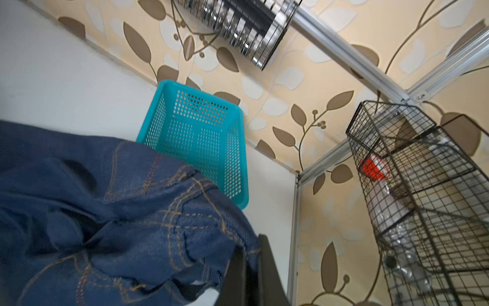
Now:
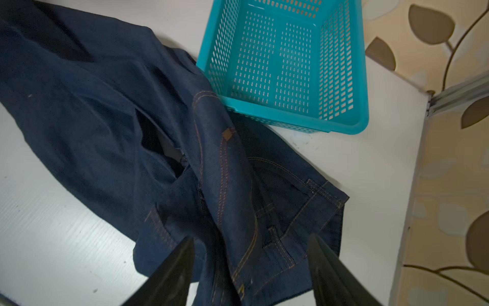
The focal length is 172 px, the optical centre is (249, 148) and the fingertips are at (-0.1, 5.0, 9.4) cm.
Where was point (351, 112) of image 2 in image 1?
[239, 194]
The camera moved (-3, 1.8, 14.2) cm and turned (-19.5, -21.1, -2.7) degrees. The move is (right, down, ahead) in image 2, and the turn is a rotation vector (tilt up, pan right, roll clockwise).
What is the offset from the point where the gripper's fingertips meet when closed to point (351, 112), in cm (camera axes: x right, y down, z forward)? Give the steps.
In image 1: (239, 194)
Lens distortion: small
Without the rotation = (239, 194) rotated by (19.5, 21.1, 2.7) degrees = (303, 135)
Shift in x = 303 - 351 = -48 px
Pixels from centre = 303 - 249 = 54 px
Depth = (focal length * move right - pixels from centre * move ahead) / shift = (172 * (-3) - 54 * 14.2) / (-48) = (-516 - 766.8) / (-48) = -1282.8 / (-48) = 26.7 cm
Right of the camera: about 15.8 cm
Down from the camera: about -5.3 cm
From the fingertips = (right, down, depth) - fingertips = (15.8, -5.3, 26.7) - (-0.1, 5.0, 9.4) = (15.9, -10.3, 17.3) cm
If I closed now, would that point be between the fingertips? no
